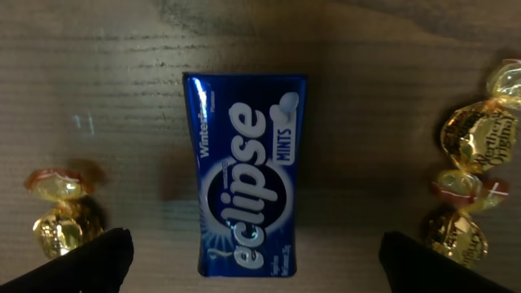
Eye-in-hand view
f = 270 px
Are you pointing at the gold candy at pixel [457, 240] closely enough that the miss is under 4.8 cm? No.
